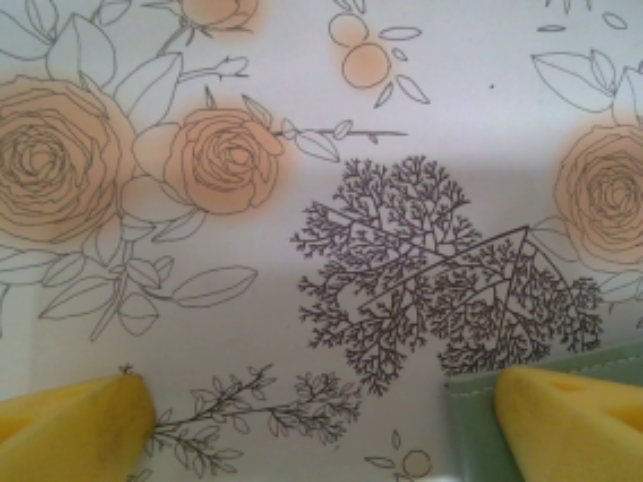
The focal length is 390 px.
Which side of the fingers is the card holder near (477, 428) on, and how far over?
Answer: Just about 37mm right.
